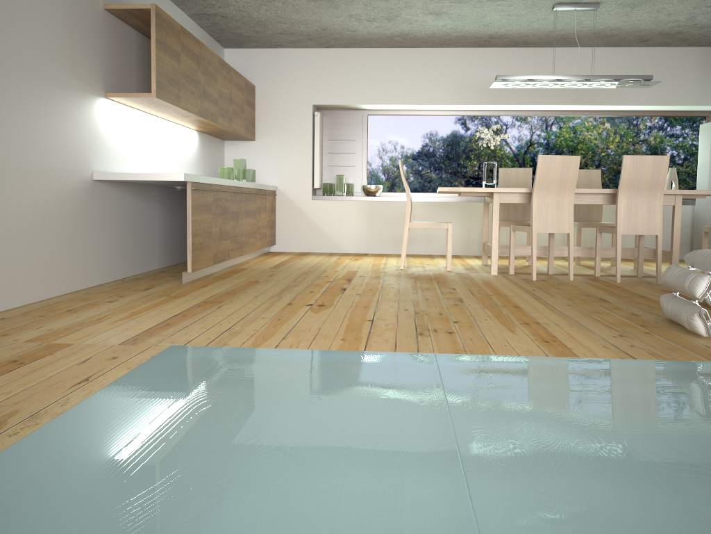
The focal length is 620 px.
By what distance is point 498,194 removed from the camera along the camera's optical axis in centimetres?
533

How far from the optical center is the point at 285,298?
3907 mm

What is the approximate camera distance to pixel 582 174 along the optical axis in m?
6.81

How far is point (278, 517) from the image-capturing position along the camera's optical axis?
3.92 ft

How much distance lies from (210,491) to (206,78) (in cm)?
486

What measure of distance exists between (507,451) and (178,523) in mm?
800

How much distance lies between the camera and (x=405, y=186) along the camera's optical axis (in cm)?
569

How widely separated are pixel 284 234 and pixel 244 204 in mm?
1580

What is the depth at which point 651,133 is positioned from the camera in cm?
758

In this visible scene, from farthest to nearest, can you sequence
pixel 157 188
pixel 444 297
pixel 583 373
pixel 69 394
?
1. pixel 157 188
2. pixel 444 297
3. pixel 583 373
4. pixel 69 394

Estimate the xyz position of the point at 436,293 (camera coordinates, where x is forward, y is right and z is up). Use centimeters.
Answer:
(421, 55, -31)

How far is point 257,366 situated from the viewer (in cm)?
228

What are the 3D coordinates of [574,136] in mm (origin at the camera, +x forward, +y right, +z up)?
(7646, 2722, 1388)

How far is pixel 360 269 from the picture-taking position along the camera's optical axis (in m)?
5.69

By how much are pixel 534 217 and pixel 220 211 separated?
2.61 m

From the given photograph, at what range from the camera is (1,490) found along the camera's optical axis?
1288 millimetres

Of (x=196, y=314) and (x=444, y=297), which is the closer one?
(x=196, y=314)

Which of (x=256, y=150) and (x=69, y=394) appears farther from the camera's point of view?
(x=256, y=150)

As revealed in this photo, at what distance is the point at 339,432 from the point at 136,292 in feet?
9.27

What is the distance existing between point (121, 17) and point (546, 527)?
464 cm

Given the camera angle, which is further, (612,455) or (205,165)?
(205,165)

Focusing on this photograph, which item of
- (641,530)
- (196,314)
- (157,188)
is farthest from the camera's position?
(157,188)

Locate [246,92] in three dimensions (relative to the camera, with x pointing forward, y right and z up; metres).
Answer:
(7.04, -1.24, 1.79)
